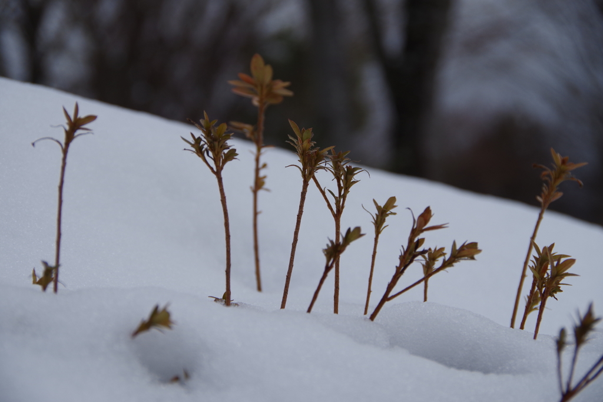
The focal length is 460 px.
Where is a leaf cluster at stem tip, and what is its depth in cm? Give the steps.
Pixel: (260, 83)
Edge pixels: (239, 75), (292, 95)
Apparent span = sqrt((292 - 239)^2 + (95 - 75)^2) = 57 px
Actual span: about 4.8 cm
Distance from the camera = focal length * actual span / apparent span = 460 * 4.8 / 57 = 38.7 cm
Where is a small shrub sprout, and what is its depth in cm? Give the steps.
Pixel: (216, 162)
Edge pixels: (204, 111), (229, 305)
Apparent span = sqrt((229 - 204)^2 + (305 - 111)^2) = 196 px
Actual span: about 15.0 cm
Distance from the camera = focal length * actual span / apparent span = 460 * 15.0 / 196 = 35.2 cm
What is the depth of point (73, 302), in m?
0.300
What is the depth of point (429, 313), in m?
0.370
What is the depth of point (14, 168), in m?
0.466
